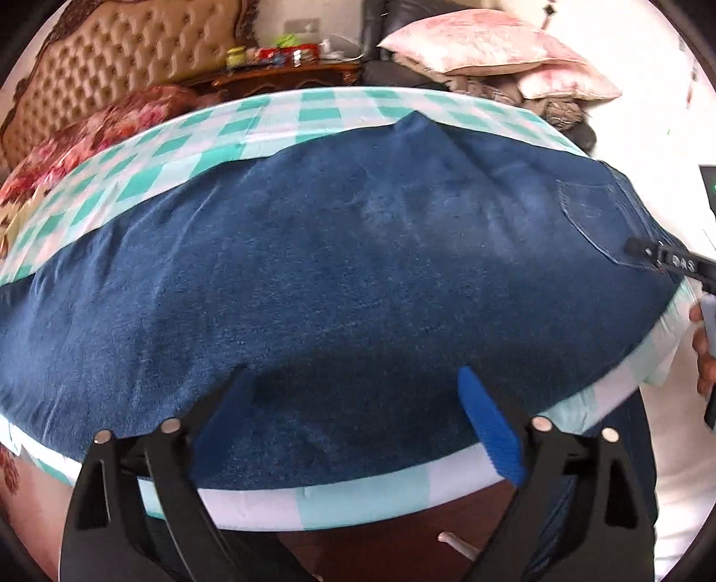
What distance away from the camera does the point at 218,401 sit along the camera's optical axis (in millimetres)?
77

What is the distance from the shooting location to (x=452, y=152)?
0.21m

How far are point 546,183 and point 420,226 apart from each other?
157mm

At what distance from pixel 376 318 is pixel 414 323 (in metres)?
0.02

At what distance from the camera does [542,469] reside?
1.87 inches

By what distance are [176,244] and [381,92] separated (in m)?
0.43

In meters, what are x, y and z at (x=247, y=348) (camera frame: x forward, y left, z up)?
(0.112, 0.047, -0.024)

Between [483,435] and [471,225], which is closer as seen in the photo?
[483,435]

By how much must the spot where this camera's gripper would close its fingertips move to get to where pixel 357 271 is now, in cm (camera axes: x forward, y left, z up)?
(0.7, 0.0, 4.6)

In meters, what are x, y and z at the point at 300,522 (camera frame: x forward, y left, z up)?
(0.076, 0.021, -0.086)

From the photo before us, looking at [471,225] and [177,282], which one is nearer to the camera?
[177,282]

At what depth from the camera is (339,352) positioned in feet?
0.37

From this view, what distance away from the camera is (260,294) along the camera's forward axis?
12.9 cm

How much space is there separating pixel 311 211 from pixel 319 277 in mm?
53

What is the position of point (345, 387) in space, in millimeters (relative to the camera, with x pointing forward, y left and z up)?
(104, 4, -36)

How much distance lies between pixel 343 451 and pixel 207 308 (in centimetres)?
9.1

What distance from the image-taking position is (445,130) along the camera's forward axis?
23.6 centimetres

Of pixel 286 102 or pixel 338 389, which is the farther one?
pixel 286 102

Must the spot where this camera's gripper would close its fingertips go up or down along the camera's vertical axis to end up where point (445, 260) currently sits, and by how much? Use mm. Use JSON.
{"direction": "up", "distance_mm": 53}

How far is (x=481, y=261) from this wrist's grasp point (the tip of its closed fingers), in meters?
0.09

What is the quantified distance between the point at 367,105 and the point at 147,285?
36.7cm

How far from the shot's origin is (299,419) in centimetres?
9.6

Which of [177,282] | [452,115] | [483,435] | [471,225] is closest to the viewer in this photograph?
[483,435]

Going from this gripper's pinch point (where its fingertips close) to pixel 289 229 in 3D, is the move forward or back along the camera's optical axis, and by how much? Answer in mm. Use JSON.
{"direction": "forward", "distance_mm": 24}

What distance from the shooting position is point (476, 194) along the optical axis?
0.18 m

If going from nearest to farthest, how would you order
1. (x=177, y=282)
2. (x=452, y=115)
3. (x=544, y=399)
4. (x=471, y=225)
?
(x=544, y=399) < (x=177, y=282) < (x=471, y=225) < (x=452, y=115)

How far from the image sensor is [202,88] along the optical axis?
905 millimetres
